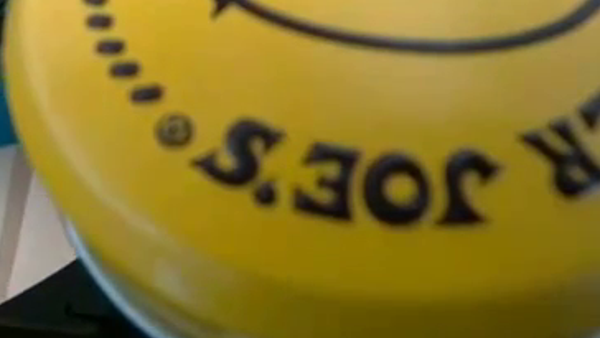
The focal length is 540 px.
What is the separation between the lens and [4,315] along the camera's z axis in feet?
0.190

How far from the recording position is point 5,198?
323 mm

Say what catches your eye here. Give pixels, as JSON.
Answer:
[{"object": "yellow lid", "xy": [393, 73]}]

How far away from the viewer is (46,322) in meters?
0.057

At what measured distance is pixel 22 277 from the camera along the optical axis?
30.2 centimetres

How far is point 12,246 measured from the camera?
309 millimetres

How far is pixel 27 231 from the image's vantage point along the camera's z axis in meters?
0.314

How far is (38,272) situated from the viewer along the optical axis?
30.4cm
